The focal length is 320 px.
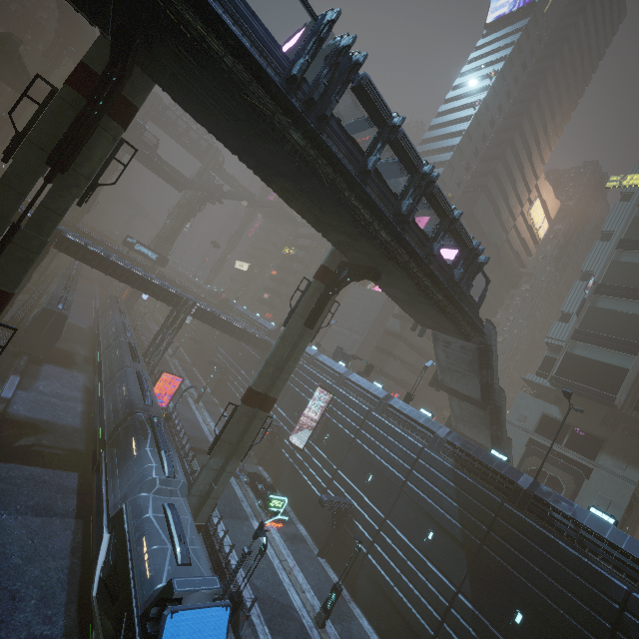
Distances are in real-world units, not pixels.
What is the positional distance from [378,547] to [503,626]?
8.29 m

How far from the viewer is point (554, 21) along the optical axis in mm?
56250

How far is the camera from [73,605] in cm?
1436

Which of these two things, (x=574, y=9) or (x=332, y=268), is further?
(x=574, y=9)

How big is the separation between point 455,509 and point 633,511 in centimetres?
2903

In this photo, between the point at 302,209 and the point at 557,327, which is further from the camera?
the point at 557,327

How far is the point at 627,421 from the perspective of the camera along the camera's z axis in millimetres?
33219

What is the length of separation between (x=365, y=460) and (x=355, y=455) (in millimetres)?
1150

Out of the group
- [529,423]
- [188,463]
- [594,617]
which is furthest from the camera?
[529,423]

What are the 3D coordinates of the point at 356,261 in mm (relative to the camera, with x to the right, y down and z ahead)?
(2292, -3576, 19562)

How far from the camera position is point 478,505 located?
67.3 ft

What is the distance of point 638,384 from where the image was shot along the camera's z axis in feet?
107

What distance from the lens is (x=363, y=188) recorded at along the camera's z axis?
13211 millimetres

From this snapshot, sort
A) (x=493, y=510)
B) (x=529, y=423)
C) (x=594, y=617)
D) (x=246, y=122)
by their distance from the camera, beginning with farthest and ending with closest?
(x=529, y=423) > (x=493, y=510) > (x=594, y=617) > (x=246, y=122)

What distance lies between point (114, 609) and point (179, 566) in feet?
8.46

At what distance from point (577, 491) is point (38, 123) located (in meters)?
48.1

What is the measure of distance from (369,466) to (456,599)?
981cm

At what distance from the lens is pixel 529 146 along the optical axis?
54438mm

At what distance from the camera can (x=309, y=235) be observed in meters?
73.8

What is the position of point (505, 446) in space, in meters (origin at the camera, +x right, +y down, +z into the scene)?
(17.90, 12.24, 30.72)

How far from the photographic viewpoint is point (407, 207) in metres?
14.6

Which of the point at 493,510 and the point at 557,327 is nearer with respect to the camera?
the point at 493,510

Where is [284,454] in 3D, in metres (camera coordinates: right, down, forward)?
(-3.77, 14.38, 33.97)
